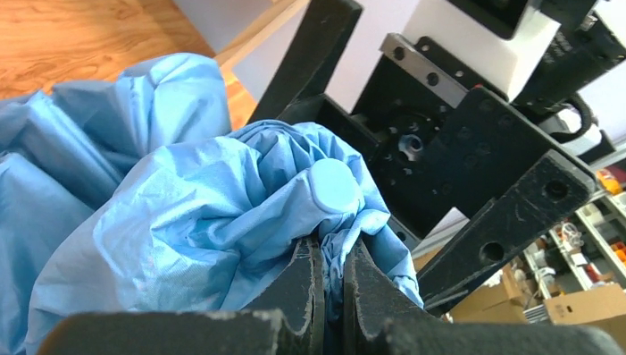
Tell me how far into the scene the spot at 300,205 sits, measured from the camera. (in m)

I'd estimate 0.123 m.

At what distance from the camera does the spot at 183,38 appear, in m?

0.690 m, roughly.

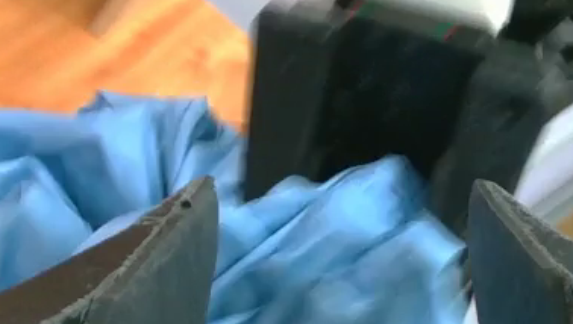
Tell me how far into the scene the spot at 344,138 sits, measured from the camera. (in m)

I'd estimate 0.203 m.

At what distance from the camera does the spot at 225,299 appear, in m?

0.174 m, roughly.

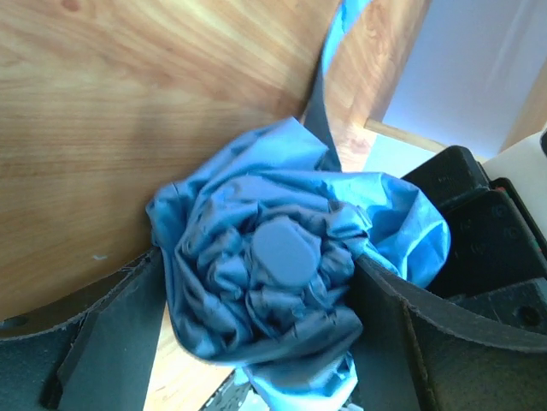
Tell me how far into the scene the spot at 296,339 sits, measured from the camera. (in m)

I'd estimate 0.112 m.

At what distance from the camera does the spot at 167,151 appear, in m?

0.130 m, roughly.

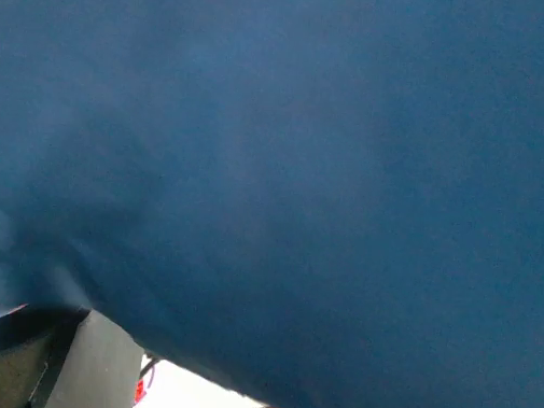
Tell me how far into the scene the spot at 10,32 sits, measured from the camera. (in m)

I'd estimate 0.070 m.

At what distance from the camera does the spot at 150,382 appear, in m?

0.678 m, roughly.

